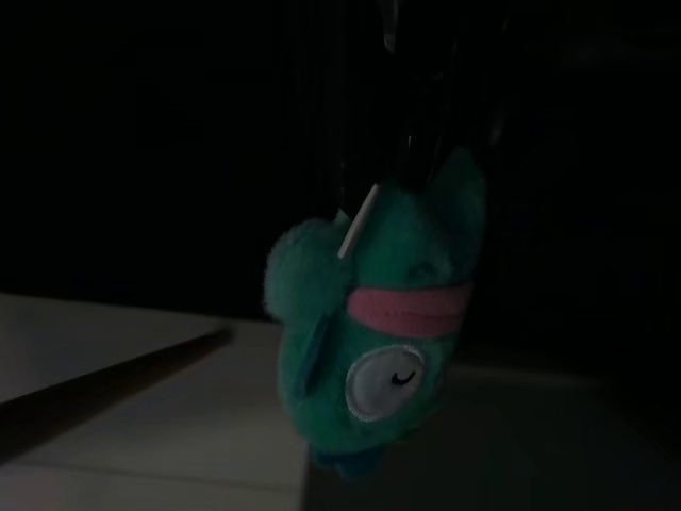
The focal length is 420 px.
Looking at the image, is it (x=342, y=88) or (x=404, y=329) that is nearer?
(x=342, y=88)

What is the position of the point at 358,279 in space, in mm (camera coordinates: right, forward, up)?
(4, 96, -4)

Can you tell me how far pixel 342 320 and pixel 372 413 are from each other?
0.03 metres

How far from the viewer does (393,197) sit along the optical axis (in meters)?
0.08

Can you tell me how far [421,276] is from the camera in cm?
9.5

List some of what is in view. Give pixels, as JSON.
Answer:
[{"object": "pink band", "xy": [410, 310]}]

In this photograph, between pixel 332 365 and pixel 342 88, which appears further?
pixel 332 365

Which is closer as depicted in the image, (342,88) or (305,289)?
(342,88)

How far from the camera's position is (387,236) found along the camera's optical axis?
88 mm

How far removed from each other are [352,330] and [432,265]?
25 mm

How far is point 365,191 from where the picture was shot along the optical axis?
3.38 inches

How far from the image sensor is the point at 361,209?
0.09m

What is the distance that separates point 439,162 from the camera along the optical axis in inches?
3.23

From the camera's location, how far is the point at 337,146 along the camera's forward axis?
7.9 centimetres

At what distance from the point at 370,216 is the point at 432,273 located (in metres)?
0.02

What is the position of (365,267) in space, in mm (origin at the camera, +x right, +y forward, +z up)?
(5, 95, -1)

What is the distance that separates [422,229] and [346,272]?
0.064 feet

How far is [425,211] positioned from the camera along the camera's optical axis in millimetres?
86
